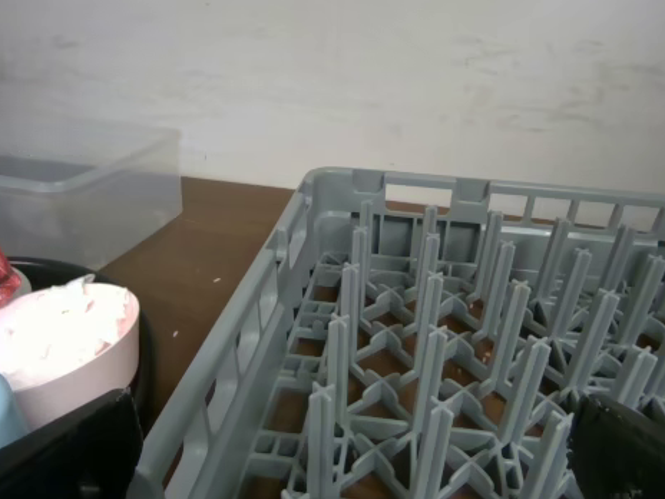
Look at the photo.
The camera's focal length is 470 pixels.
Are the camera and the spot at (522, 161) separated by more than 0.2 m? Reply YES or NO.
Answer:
YES
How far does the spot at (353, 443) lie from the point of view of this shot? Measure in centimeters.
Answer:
Close to 27.2 cm.
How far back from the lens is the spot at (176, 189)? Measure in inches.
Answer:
It's about 21.2 in away.
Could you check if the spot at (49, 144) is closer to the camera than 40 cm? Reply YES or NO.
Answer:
NO
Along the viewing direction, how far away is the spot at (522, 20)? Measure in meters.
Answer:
Looks like 0.484 m.
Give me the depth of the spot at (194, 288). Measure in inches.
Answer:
The camera is 16.7 in from the spot at (194, 288).
